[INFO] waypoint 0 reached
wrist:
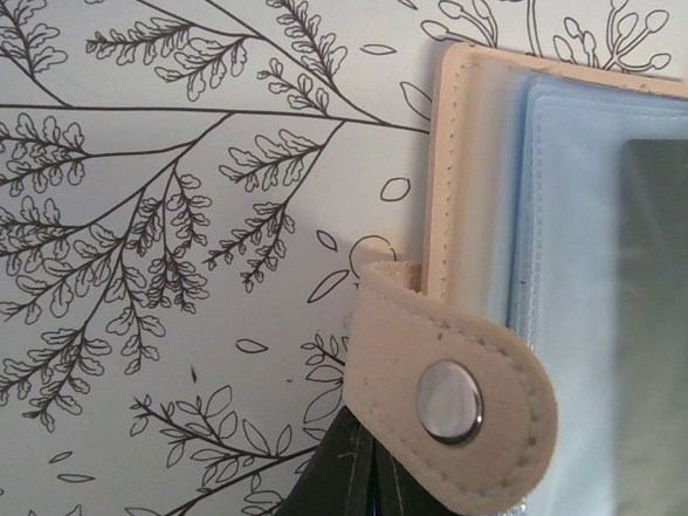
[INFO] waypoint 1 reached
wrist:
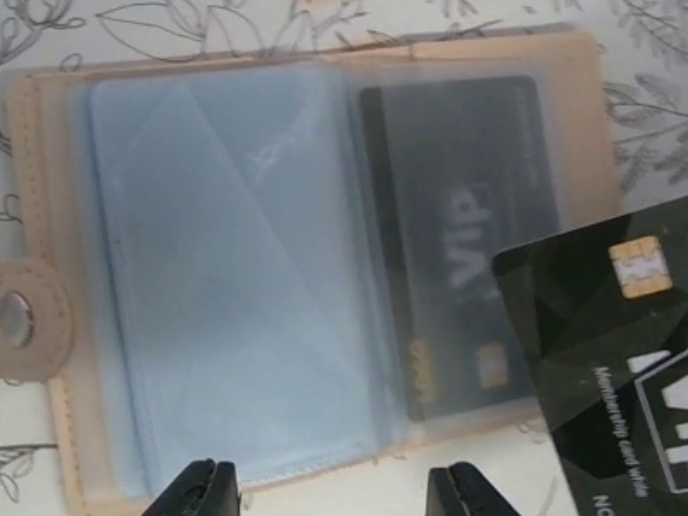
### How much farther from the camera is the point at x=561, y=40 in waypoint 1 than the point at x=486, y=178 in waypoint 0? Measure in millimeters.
116 millimetres

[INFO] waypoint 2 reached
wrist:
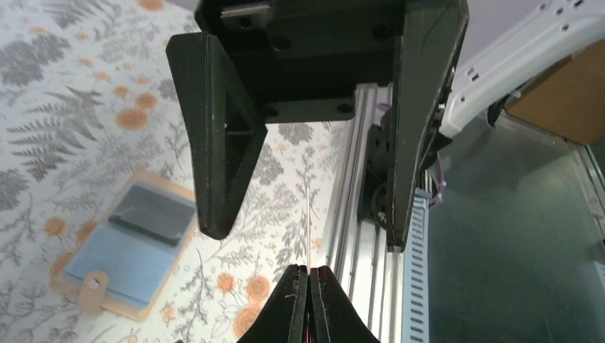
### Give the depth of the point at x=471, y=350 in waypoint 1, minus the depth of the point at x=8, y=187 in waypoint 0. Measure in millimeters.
109 millimetres

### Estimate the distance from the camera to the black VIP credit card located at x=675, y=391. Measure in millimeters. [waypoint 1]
148 millimetres

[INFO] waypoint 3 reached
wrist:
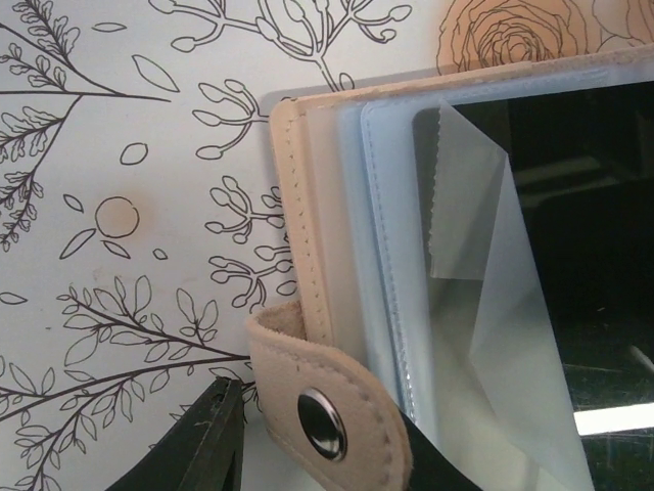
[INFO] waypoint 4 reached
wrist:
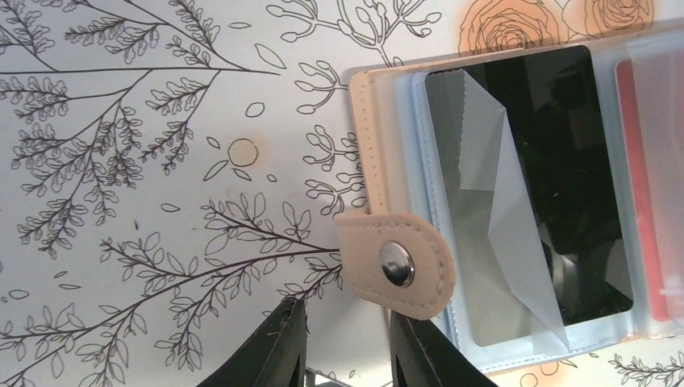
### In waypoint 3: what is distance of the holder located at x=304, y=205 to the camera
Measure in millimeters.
91 millimetres

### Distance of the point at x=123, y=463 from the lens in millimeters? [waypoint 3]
93 millimetres

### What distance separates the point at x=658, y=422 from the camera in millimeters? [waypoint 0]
105 millimetres

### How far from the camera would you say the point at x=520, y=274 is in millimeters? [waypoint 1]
150 millimetres

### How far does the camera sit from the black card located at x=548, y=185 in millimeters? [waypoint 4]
107 millimetres

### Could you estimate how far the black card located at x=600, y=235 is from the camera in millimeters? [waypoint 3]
94 millimetres

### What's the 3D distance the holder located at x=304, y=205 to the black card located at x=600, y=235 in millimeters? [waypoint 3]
61 millimetres

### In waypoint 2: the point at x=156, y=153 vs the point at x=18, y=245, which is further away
The point at x=156, y=153

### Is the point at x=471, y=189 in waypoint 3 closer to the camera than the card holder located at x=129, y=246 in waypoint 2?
Yes

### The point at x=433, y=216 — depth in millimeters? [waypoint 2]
509 millimetres

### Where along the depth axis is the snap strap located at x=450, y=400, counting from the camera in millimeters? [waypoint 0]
59 millimetres

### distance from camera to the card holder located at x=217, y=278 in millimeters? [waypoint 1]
173 millimetres

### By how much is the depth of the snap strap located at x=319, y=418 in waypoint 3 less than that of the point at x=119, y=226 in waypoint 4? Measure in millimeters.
24 millimetres

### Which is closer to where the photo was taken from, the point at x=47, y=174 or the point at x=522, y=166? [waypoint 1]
The point at x=47, y=174

